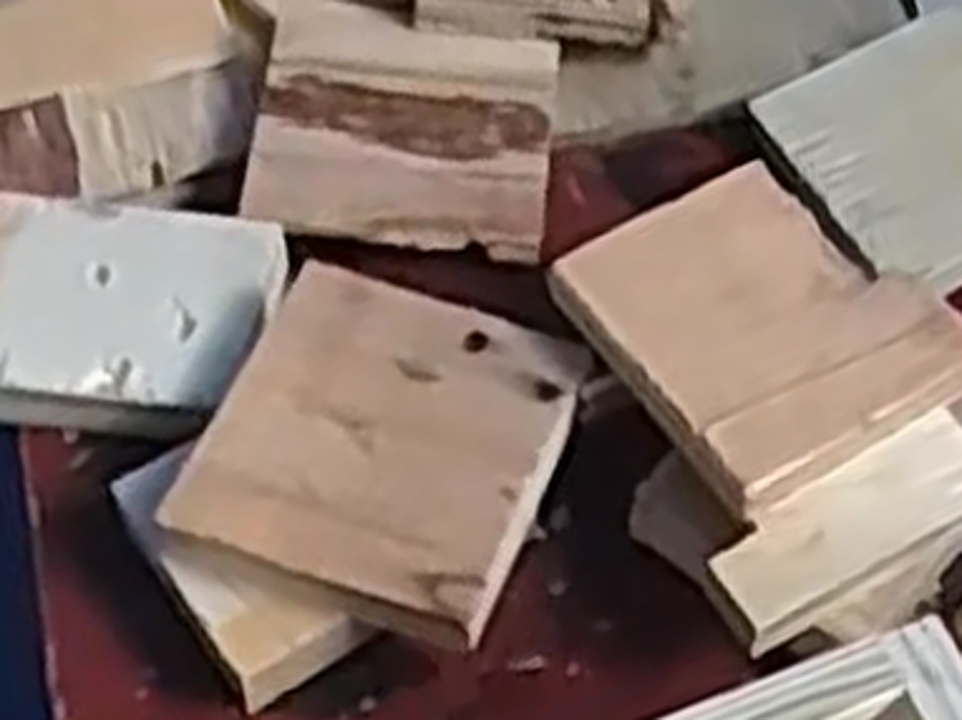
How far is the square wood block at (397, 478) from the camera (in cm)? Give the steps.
Opposite edges: (234, 380), (538, 516)
Actual span ≈ 8.9 cm
Span in the image = √((538 − 234)² + (516 − 380)²) = 333 px
Focal length ≈ 1980 px
Depth = focal length × actual span / span in the image = 1980 × 8.9 / 333 = 52.9 cm
